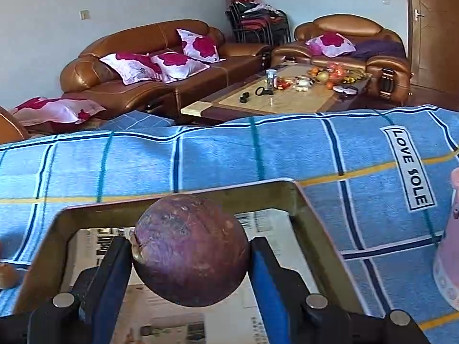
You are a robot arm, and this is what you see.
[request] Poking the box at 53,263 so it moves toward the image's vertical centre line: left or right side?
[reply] left
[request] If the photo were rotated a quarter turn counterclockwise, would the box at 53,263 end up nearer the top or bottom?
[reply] bottom
